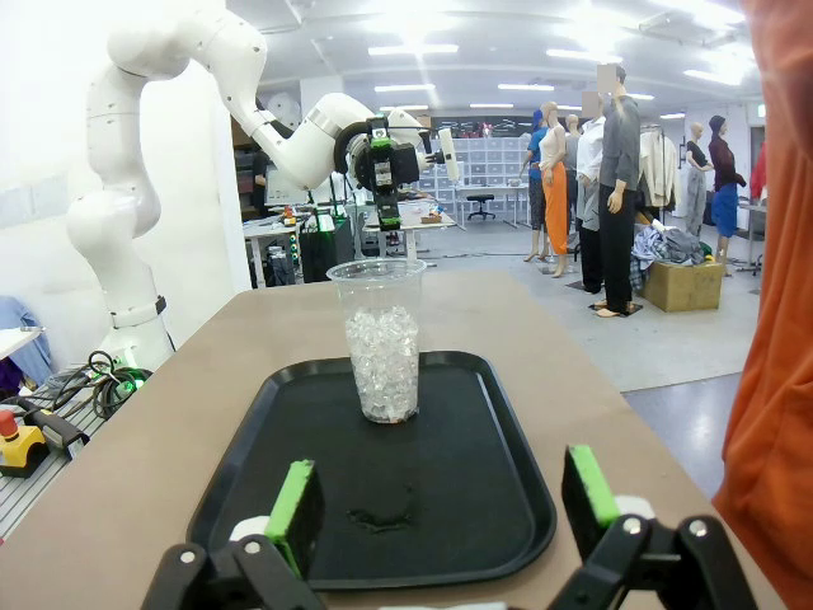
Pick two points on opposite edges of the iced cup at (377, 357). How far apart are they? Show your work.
Actual size: about 15.1 cm
Edges: (377, 259), (377, 421)
Apparent size = 421 - 259 = 162 px
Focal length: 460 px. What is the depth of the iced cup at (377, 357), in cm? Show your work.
Distance = focal length * actual size / apparent size = 460 * 15.1 / 162 = 42.9 cm
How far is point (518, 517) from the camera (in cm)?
28.6
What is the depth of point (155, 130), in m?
1.606
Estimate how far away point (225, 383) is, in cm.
54.9
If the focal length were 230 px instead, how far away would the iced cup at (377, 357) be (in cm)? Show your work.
Distance = focal length * actual size / apparent size = 230 * 15.1 / 162 = 21.4 cm
